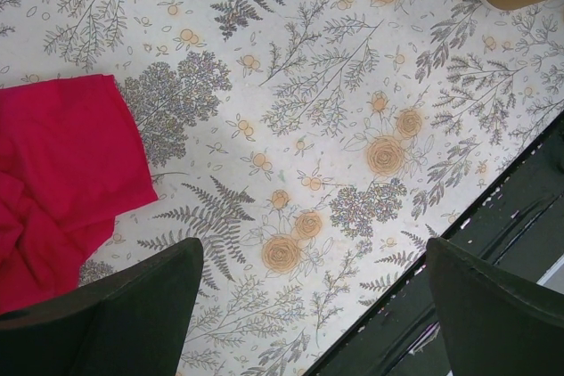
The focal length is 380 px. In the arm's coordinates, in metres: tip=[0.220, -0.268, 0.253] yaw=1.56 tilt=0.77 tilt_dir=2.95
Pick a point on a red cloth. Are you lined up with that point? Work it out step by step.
Red cloth: pixel (45, 171)
Going straight down, the gripper lands at: (279, 183)
Error right in the image: about -0.206 m
Error up in the image: about 0.015 m
Image right, in the arm's axes = (cos(yaw), sin(yaw)) = (cos(1.56), sin(1.56)) = (0.011, 1.000)
Image up, in the arm's axes = (-sin(yaw), cos(yaw)) = (-1.000, 0.011)
Move = error right * image right + error up * image up = -0.206 * (0.011, 1.000) + 0.015 * (-1.000, 0.011) = (-0.017, -0.206) m
Target = tip + move = (0.220, -0.268) + (-0.017, -0.206) = (0.203, -0.474) m
Distance to move = sqrt((-0.017)^2 + (-0.206)^2) = 0.207 m
Lined up (within 0.02 m)? 0.207 >= 0.02, so no
